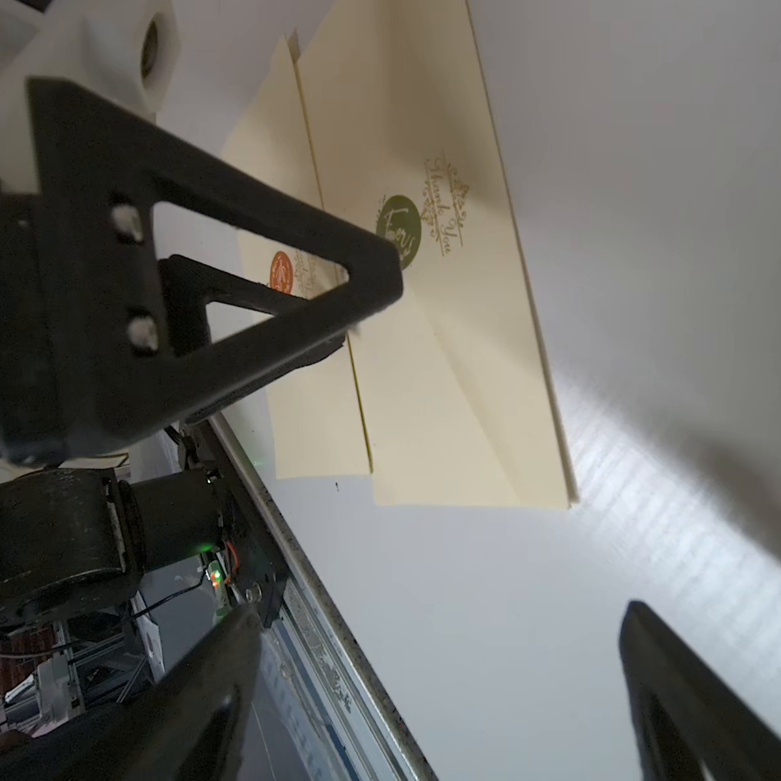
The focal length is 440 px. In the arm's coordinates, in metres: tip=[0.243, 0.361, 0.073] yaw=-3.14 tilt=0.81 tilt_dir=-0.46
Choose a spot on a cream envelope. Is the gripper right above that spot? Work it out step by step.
Cream envelope: at (404, 142)
Spot straight below the gripper: (576, 528)
Gap right in the picture ≈ -0.080 m
Gap up in the picture ≈ 0.129 m
Picture right, in the arm's axes = (cos(yaw), sin(yaw)) = (cos(-3.14), sin(-3.14)) = (-1.000, -0.002)
Picture up, in the arm's axes = (-sin(yaw), cos(yaw)) = (0.002, -1.000)
Move = gap right * picture right + gap up * picture up = -0.080 * (-1.000, -0.002) + 0.129 * (0.002, -1.000) = (0.080, -0.129) m
Target = tip + move = (0.243, 0.361) + (0.080, -0.129) = (0.323, 0.232) m
Distance to move = sqrt(0.080^2 + (-0.129)^2) = 0.152 m
Lined up (within 0.02 m)? 0.152 >= 0.02, so no
